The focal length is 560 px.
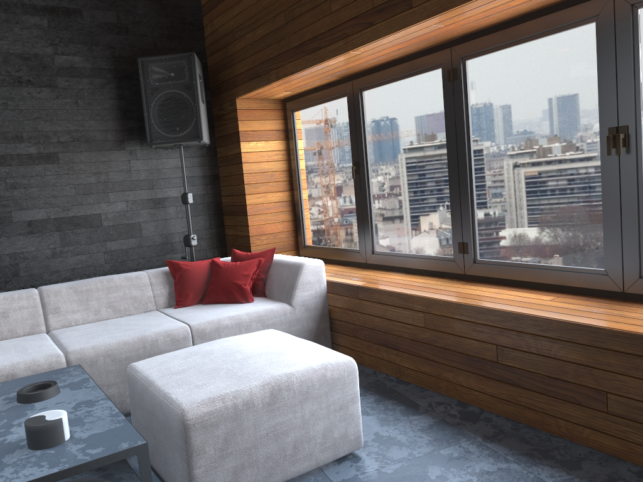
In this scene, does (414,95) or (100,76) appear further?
(100,76)

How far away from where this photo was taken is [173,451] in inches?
82.7

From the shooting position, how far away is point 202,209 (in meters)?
5.02

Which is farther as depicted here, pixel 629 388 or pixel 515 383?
pixel 515 383

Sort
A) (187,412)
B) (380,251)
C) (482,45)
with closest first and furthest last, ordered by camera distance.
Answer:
(187,412) → (482,45) → (380,251)

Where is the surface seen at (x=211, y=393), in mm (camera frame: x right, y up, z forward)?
(-415, -581, 2107)

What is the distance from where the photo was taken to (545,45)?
2772 millimetres

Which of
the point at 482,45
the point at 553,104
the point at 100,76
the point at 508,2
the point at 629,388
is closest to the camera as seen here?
the point at 629,388

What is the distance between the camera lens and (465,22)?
2872 millimetres

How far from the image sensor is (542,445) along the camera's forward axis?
238 centimetres

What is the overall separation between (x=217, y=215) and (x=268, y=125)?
3.15 feet

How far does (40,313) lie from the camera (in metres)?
3.45

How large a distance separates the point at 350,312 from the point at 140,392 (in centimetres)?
159

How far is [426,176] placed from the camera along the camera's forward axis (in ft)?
11.7

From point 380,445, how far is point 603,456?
0.91m

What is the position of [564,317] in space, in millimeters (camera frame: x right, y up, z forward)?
(1048, -334, 2399)

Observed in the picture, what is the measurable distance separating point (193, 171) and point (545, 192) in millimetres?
3131

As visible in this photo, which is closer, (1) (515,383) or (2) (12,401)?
(2) (12,401)

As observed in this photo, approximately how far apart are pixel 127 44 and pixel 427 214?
2.90 metres

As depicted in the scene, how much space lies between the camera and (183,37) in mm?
4873

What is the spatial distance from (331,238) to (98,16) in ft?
8.52

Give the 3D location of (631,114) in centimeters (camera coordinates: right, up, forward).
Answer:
(137, 55, 245)

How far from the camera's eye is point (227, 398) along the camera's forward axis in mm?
2080
